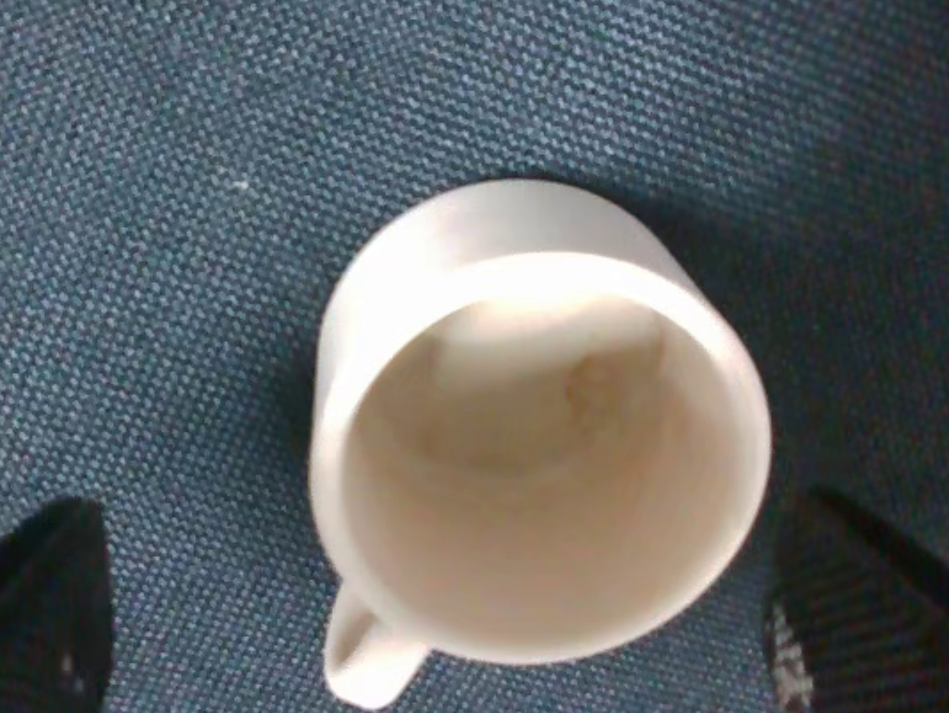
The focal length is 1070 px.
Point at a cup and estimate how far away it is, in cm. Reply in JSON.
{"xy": [541, 450], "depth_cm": 16.1}
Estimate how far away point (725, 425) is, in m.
0.128
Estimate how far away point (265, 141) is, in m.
0.148
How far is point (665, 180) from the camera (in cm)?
15.3
